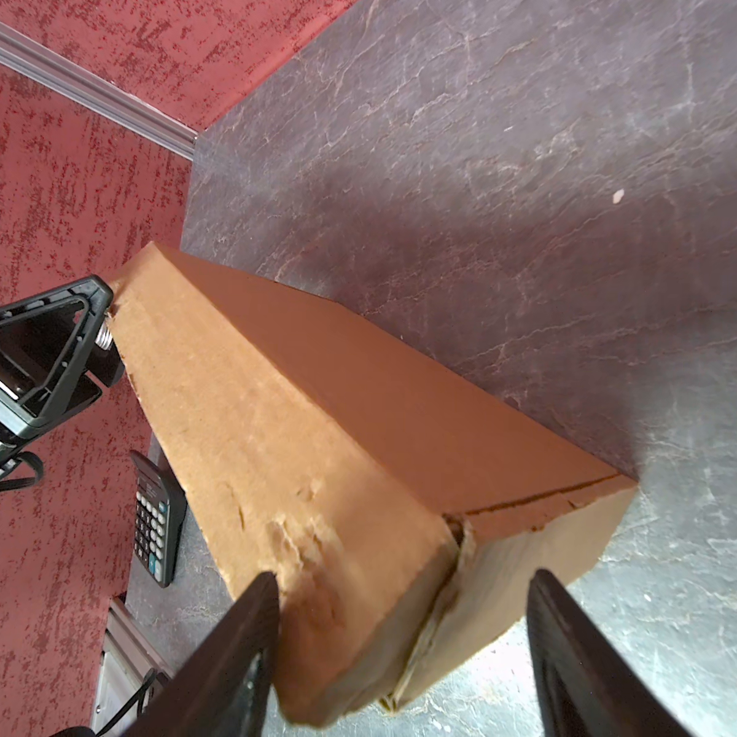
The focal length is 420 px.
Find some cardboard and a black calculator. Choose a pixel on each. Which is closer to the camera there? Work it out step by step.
Cardboard: at (366, 479), depth ≈ 10.3 cm
Black calculator: at (161, 505), depth ≈ 52.2 cm
Comparison: 10.3 < 52.2
Answer: cardboard
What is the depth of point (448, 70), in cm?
34.2
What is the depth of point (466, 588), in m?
0.10
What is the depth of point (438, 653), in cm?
10.4
